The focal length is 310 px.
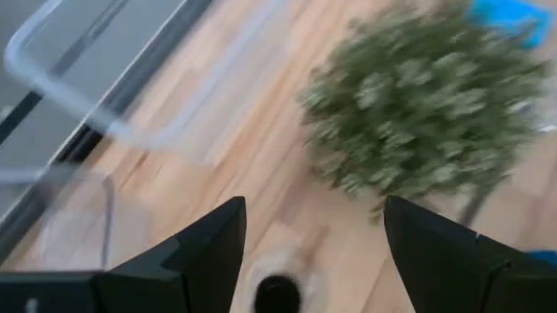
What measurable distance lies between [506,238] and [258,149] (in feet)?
1.032

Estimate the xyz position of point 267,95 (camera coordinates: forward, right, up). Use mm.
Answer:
(424, -15, 83)

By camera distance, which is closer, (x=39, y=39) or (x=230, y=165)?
(x=39, y=39)

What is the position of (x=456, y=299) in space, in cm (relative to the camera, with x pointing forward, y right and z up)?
(6.7, 4.0, -3.2)

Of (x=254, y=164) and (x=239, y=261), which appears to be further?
(x=254, y=164)

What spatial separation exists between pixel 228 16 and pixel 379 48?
1.026 ft

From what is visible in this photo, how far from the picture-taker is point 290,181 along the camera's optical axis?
38.6 cm

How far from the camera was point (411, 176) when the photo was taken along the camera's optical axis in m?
0.215

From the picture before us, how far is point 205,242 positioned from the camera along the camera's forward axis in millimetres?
71

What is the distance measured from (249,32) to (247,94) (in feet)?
0.494

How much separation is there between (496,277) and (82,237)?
1.408 ft

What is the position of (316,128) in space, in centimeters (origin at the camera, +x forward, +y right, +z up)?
(25.8, 3.2, 2.4)

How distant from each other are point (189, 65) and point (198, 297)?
42.5 cm

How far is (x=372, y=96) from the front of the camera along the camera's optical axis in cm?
19.8

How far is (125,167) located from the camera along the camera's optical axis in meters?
0.402

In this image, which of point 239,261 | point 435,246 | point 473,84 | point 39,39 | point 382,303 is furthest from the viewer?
point 382,303

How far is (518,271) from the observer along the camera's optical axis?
0.185ft

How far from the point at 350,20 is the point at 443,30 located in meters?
0.270

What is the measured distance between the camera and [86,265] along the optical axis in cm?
36.7

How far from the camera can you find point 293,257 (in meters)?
0.358

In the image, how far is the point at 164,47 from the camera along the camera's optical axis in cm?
44.5

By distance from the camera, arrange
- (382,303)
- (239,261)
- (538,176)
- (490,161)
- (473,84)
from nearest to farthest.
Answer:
(239,261) → (473,84) → (490,161) → (382,303) → (538,176)

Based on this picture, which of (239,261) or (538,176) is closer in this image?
(239,261)
